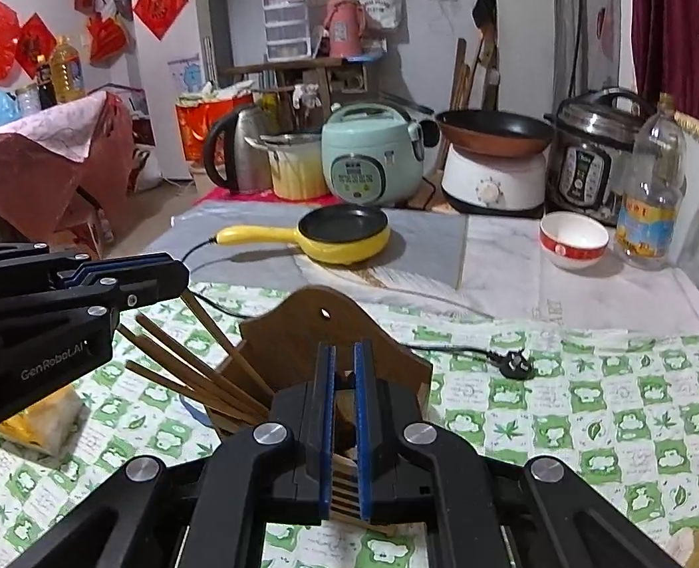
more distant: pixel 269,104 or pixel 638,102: Pixel 269,104
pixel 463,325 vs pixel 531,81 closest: Pixel 463,325
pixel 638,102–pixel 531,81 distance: 137 centimetres
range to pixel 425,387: 26 centimetres
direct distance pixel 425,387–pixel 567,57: 202 centimetres
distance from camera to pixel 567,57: 156 centimetres
